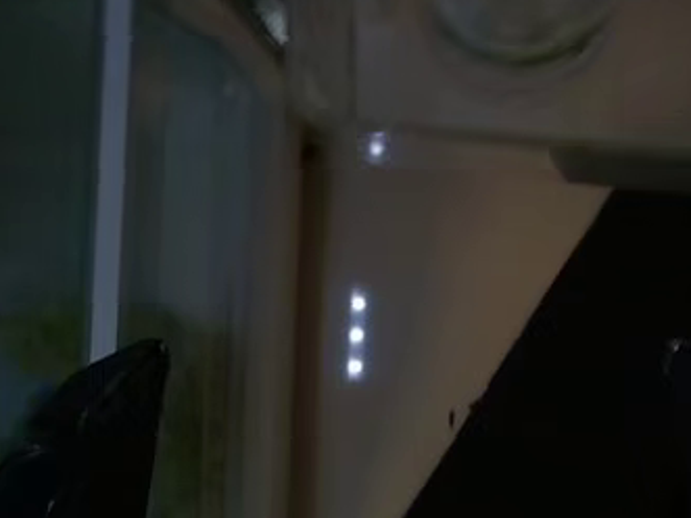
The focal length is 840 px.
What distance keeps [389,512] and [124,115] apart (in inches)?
14.98

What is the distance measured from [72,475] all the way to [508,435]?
562 mm

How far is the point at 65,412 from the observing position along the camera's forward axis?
3.45 inches

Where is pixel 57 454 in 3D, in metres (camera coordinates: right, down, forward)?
(-0.028, 0.019, 0.081)

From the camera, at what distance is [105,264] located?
1.268 ft

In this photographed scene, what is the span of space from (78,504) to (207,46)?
1.373ft

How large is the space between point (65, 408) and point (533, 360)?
1.814 feet

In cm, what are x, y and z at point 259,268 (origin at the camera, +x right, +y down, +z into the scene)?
(-6.0, 0.7, 59.7)

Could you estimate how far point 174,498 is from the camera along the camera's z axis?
51.7 cm

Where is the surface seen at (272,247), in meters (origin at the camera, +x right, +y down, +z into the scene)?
(-0.053, -0.008, 0.613)

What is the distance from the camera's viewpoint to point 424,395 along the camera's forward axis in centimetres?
63.4

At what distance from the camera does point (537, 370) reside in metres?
0.61

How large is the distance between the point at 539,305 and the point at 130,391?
0.55 meters

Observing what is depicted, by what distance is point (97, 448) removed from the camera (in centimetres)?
8.8

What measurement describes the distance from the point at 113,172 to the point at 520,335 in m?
0.35

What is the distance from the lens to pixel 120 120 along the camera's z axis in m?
0.39

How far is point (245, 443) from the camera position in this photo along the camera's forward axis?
590 millimetres

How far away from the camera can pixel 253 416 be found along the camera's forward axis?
59.7cm
